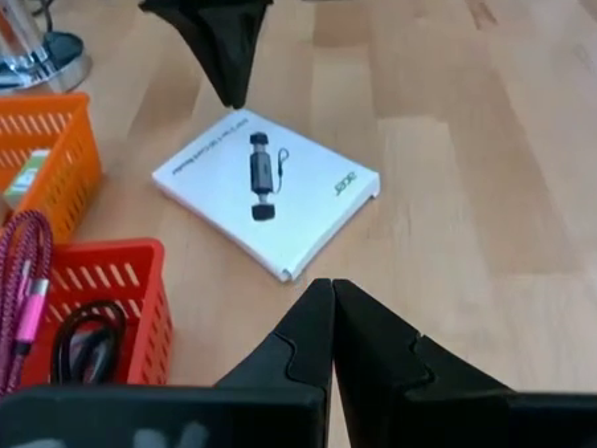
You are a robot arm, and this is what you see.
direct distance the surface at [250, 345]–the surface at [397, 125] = 181 millimetres.
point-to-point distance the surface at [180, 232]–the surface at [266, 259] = 60 millimetres.
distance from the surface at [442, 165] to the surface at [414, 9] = 203 millimetres.
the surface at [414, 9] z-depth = 395 millimetres.
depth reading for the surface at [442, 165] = 270 millimetres.
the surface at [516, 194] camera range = 251 millimetres.
